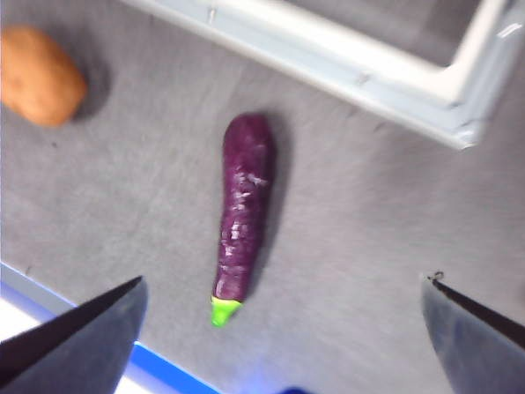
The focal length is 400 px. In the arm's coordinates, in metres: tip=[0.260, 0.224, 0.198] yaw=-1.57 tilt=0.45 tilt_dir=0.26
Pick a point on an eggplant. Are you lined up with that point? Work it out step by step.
Eggplant: at (249, 147)
Where the gripper would land: (315, 257)
Error right in the image ≈ -0.048 m
Error up in the image ≈ 0.082 m
Image right, in the arm's axes = (cos(yaw), sin(yaw)) = (cos(-1.57), sin(-1.57)) = (0.001, -1.000)
Image up, in the arm's axes = (-sin(yaw), cos(yaw)) = (1.000, 0.001)
Move = error right * image right + error up * image up = -0.048 * (0.001, -1.000) + 0.082 * (1.000, 0.001) = (0.082, 0.048) m
Goal = tip + move = (0.260, 0.224) + (0.082, 0.048) = (0.342, 0.272) m
Distance to move = sqrt(0.082^2 + 0.048^2) = 0.095 m
Lined up (within 0.02 m)? 0.095 >= 0.02, so no
